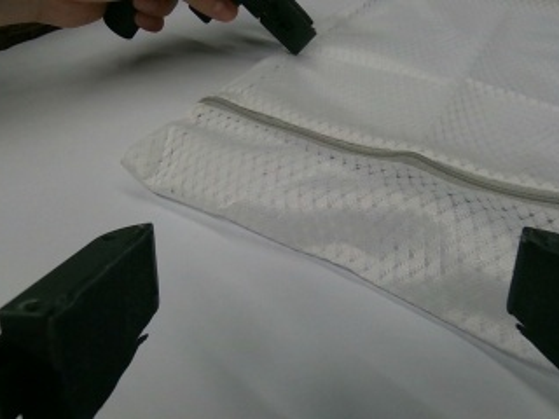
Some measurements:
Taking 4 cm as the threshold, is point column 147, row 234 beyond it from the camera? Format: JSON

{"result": true}

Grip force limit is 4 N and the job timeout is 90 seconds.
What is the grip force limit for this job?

The grip force limit is 4 N.

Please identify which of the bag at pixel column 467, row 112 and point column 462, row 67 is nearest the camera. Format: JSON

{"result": "bag at pixel column 467, row 112"}

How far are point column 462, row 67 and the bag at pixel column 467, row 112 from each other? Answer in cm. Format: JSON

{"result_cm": 6.0}

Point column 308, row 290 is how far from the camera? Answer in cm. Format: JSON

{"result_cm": 15.0}

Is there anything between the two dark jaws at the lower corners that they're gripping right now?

No, nothing is gripped.

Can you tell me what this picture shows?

A white mesh bag with a zipper lies on a pale surface, with dark gripper jaws at the lower corners and a hand holding a black device at the top.

